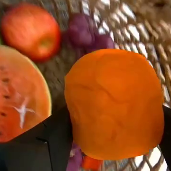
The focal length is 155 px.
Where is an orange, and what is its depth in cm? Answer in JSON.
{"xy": [115, 102], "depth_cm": 8.3}
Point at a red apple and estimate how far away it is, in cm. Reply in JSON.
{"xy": [31, 29], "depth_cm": 18.7}
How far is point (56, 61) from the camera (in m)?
0.26
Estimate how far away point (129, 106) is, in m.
0.08
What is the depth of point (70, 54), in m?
0.27
